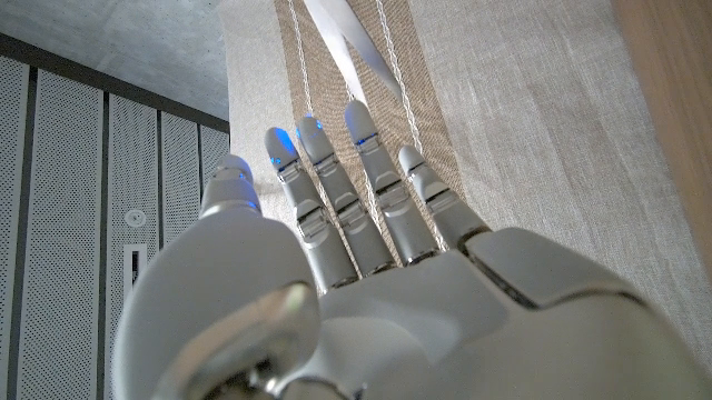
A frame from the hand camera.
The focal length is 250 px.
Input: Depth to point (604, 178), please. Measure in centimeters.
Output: 33.2
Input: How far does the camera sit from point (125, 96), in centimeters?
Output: 114.8
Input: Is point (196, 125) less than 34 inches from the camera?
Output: No.
